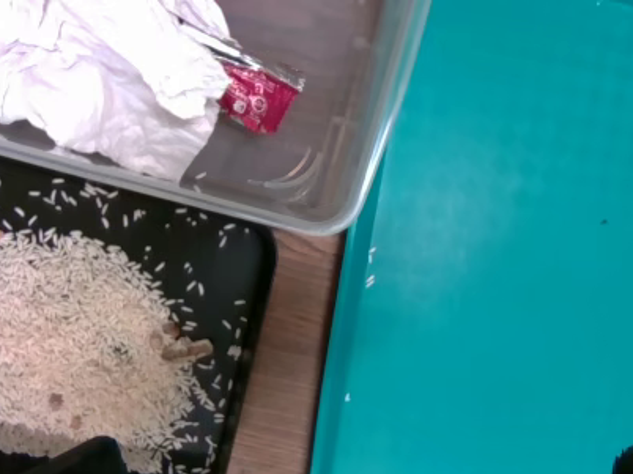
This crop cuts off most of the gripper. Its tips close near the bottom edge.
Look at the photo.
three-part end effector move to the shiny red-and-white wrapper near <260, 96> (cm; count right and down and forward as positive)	-5.8, -4.4, +21.1
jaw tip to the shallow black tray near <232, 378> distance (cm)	24.2
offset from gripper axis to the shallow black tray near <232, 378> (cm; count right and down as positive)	-8.7, +12.1
